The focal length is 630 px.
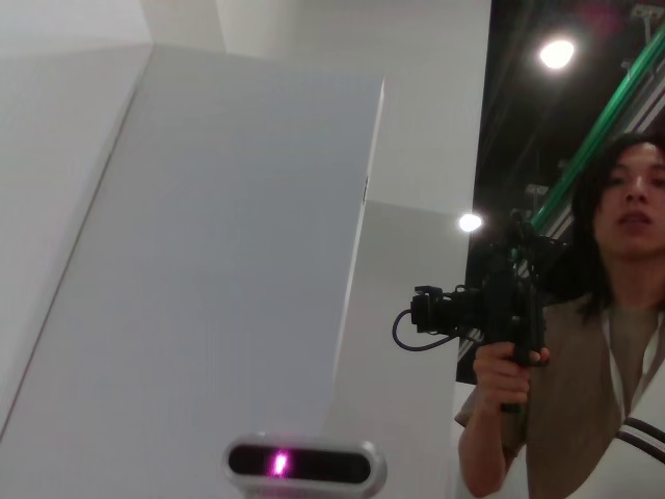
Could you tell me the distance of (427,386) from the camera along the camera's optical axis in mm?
1828

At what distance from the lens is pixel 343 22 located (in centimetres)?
243.4

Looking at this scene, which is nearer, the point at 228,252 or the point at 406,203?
the point at 228,252

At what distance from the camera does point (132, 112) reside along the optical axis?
3.207ft

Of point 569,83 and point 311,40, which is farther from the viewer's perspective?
point 569,83

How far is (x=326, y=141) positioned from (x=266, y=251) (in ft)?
0.654

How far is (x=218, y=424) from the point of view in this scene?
77.2 cm

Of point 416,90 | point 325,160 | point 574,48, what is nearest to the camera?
point 325,160

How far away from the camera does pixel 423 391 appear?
182.2 cm

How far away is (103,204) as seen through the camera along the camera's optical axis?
91.0 cm

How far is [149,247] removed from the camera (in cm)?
87.8

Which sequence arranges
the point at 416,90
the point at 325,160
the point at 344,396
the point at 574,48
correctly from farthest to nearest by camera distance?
the point at 574,48 > the point at 416,90 > the point at 344,396 > the point at 325,160

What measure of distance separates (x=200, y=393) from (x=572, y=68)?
322.9cm

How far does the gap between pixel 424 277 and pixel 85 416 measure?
1.346 m

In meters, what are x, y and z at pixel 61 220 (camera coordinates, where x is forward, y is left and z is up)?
(0.840, 0.347, 0.042)

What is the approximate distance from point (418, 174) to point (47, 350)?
1.535 metres

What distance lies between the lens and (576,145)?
12.560 ft

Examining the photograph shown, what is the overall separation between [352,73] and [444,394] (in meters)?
1.103

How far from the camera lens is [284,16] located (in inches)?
85.01

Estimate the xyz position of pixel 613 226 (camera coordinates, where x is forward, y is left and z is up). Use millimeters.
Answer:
(1066, -481, 44)

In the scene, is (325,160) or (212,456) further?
(325,160)

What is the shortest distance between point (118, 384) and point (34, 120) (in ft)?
1.092

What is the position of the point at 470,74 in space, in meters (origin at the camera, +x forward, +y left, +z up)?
(2.329, -0.529, 0.652)
